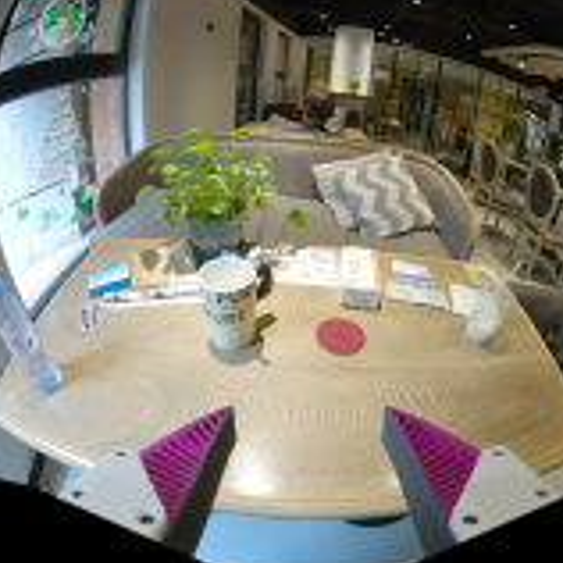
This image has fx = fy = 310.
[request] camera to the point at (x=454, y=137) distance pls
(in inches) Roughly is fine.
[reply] 203 in
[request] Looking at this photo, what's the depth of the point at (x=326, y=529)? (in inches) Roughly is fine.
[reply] 31 in
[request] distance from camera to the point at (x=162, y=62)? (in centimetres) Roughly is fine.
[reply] 161 cm
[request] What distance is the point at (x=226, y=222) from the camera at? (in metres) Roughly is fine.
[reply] 0.67 m
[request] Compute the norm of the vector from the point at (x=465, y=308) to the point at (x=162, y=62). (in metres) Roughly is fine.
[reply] 2.26 m
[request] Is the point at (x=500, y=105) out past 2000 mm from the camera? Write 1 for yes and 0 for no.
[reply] 1
